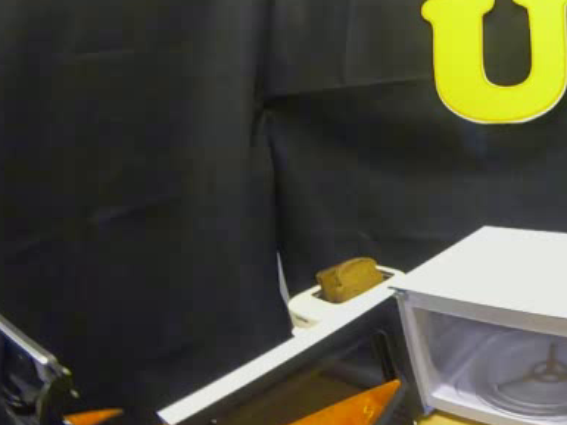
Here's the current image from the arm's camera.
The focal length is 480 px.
closer to camera: point 389,108 or point 385,318? Tell me briefly.
Answer:
It looks like point 385,318 is nearer.
Please determine whether point 236,362 is closer to the camera than point 485,77.
Answer:
no
Estimate the distance between the camera and point 196,361. Tell me briefly.
Answer:
About 52 in from the camera.
Estimate the distance between the camera and point 393,362. Tell me briefly.
Answer:
Depth: 22 in.
